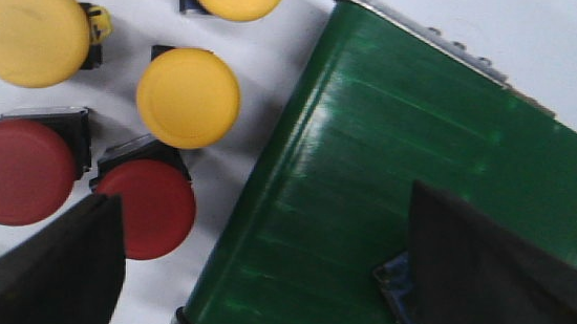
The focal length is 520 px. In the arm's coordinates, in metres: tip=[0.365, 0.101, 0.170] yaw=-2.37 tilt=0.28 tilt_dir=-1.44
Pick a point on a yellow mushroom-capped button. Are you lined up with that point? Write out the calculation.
Yellow mushroom-capped button: pixel (187, 88)
Where the gripper would land: (207, 130)
Gap right in the picture ~ -0.014 m
Gap up in the picture ~ 0.029 m
Picture right, in the arm's axes = (cos(yaw), sin(yaw)) = (cos(-2.37), sin(-2.37)) = (-0.717, -0.697)
Picture up, in the arm's axes = (-sin(yaw), cos(yaw)) = (0.697, -0.717)
Move = gap right * picture right + gap up * picture up = -0.014 * (-0.717, -0.697) + 0.029 * (0.697, -0.717) = (0.030, -0.011) m
Target = tip + move = (0.365, 0.101) + (0.030, -0.011) = (0.395, 0.090) m
Length of the move = sqrt(0.030**2 + (-0.011)**2) = 0.032 m
Lined up (within 0.02 m)? 0.032 >= 0.02, so no
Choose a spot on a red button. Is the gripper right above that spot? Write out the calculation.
Red button: pixel (17, 164)
Where the gripper would land: (207, 130)
Gap right in the picture ~ -0.072 m
Gap up in the picture ~ 0.002 m
Picture right, in the arm's axes = (cos(yaw), sin(yaw)) = (cos(-2.37), sin(-2.37)) = (-0.717, -0.697)
Picture up, in the arm's axes = (-sin(yaw), cos(yaw)) = (0.697, -0.717)
Move = gap right * picture right + gap up * picture up = -0.072 * (-0.717, -0.697) + 0.002 * (0.697, -0.717) = (0.053, 0.049) m
Target = tip + move = (0.365, 0.101) + (0.053, 0.049) = (0.418, 0.150) m
Length of the move = sqrt(0.053**2 + 0.049**2) = 0.072 m
Lined up (within 0.02 m)? 0.072 >= 0.02, so no
